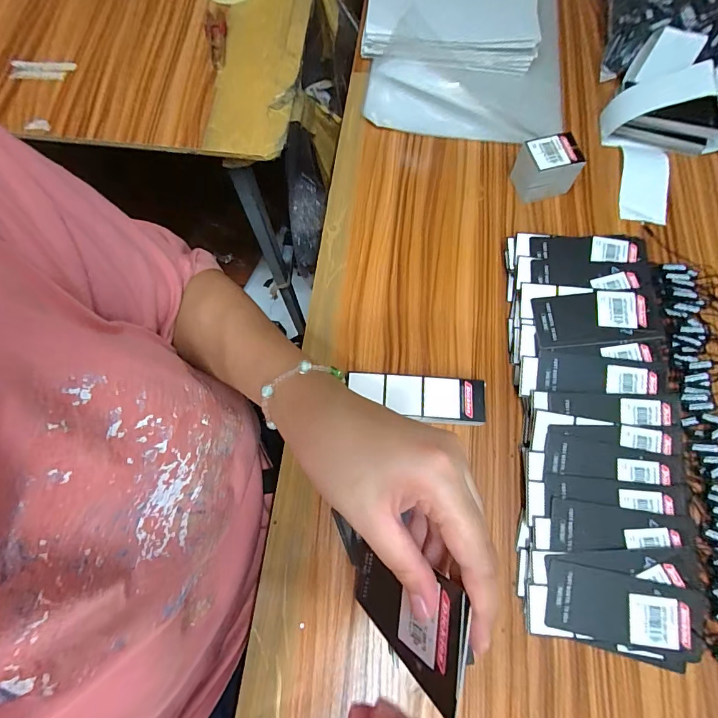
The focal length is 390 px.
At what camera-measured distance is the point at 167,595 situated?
224mm

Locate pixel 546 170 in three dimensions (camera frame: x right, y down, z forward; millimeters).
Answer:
(186, -186, 383)

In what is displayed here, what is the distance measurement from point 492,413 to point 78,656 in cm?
31.9

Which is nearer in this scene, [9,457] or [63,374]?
[9,457]

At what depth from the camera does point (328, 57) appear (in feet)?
2.133

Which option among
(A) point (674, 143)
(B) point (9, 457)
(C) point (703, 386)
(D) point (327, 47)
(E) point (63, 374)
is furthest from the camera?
(D) point (327, 47)

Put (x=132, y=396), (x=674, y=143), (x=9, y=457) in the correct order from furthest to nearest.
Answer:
1. (x=674, y=143)
2. (x=132, y=396)
3. (x=9, y=457)

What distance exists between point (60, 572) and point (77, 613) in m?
0.021

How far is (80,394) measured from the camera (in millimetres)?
191

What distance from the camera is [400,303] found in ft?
1.269

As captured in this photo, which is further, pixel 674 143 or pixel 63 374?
pixel 674 143

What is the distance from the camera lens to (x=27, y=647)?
166mm

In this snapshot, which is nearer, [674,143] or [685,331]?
[685,331]

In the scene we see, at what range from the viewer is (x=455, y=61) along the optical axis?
479 millimetres

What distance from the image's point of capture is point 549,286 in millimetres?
365

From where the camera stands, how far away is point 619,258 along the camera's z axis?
370 millimetres

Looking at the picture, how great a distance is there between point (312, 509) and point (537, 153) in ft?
1.304

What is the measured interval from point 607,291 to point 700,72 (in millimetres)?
261

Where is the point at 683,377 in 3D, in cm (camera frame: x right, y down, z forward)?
(30.0, 1.7, 35.9)

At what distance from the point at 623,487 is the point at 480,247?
0.843 ft

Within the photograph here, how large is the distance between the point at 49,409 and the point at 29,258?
0.071 m

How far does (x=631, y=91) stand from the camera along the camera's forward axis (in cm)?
42.8

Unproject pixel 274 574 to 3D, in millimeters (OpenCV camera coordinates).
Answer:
(-69, 176, 315)
